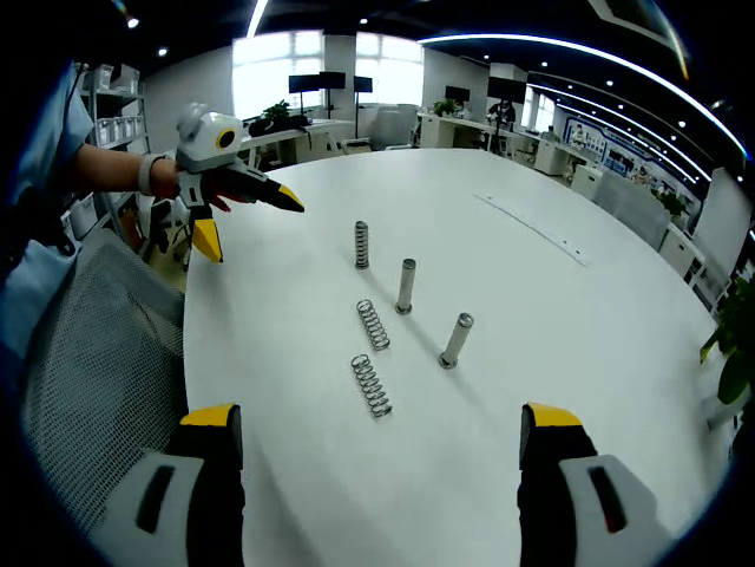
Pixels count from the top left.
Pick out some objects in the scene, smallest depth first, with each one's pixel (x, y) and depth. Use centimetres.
metal spring: [376, 399]; 18.2 cm
metal pin: [448, 358]; 20.0 cm
metal spring: [375, 331]; 23.3 cm
metal pin: [404, 304]; 24.5 cm
metal spring: [361, 228]; 26.6 cm
green potted plant: [277, 111]; 212.6 cm
green potted plant: [448, 106]; 325.2 cm
black monitor: [361, 84]; 337.8 cm
black monitor: [459, 95]; 389.5 cm

